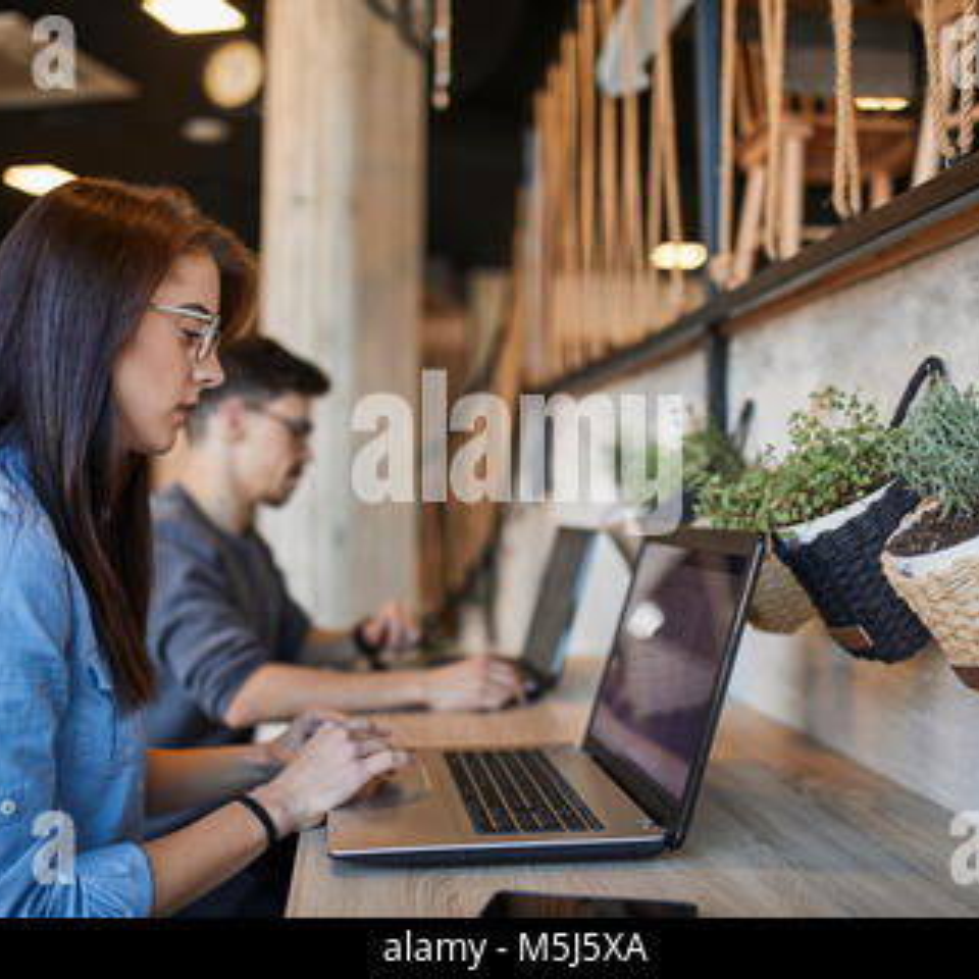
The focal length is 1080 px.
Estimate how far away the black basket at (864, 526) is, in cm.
92.7
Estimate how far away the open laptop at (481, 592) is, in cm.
186.6
